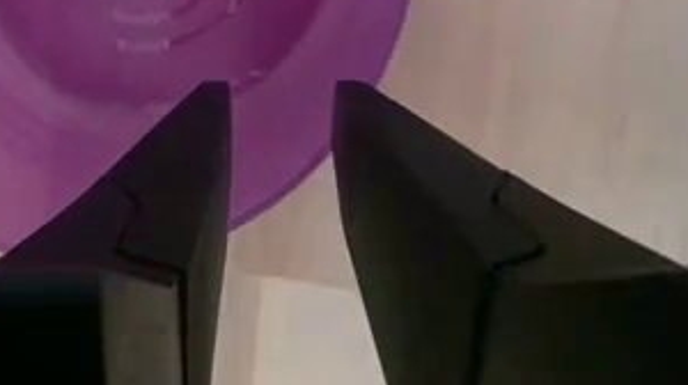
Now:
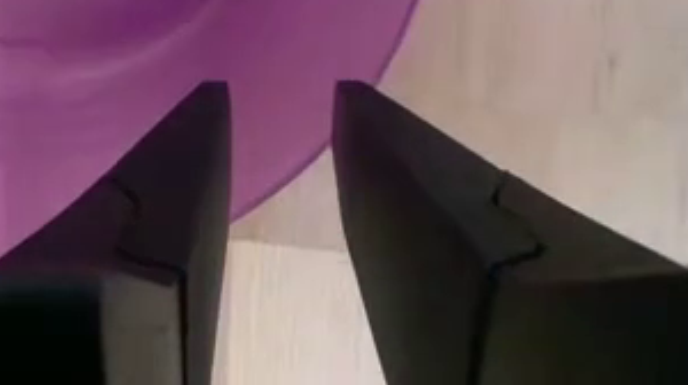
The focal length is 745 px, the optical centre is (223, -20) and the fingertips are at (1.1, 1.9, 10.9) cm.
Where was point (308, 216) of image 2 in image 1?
[335, 256]
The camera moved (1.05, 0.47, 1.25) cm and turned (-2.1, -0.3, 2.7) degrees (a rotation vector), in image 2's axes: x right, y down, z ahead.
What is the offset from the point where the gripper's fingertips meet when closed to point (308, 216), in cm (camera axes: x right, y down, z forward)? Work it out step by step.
In image 1: (335, 256)
Lens distortion: small
Without the rotation = (335, 256) rotated by (2.1, 0.3, -2.7) degrees = (350, 220)
Shift in x = 350 - 308 = 42 px
Pixels from centre = 350 - 223 = 127 px
Depth = (focal length × move right - pixels from centre × move ahead) / shift = (745 × 1.05 - 127 × 1.25) / 42 = (782.25 - 158.75) / 42 = 623.5 / 42 = 14.8 cm
Right of the camera = (x - centre x) × depth / focal length = (308 - 223) × 14.8 / 745 = 1.7 cm
Down from the camera = (y - centre y) × depth / focal length = (216 - (-20)) × 14.8 / 745 = 4.7 cm
From the fingertips = (right, down, depth) - fingertips = (1.7, 4.7, 14.8) - (1.1, 1.9, 10.9) = (0.6, 2.8, 3.9) cm
Between the fingers? no
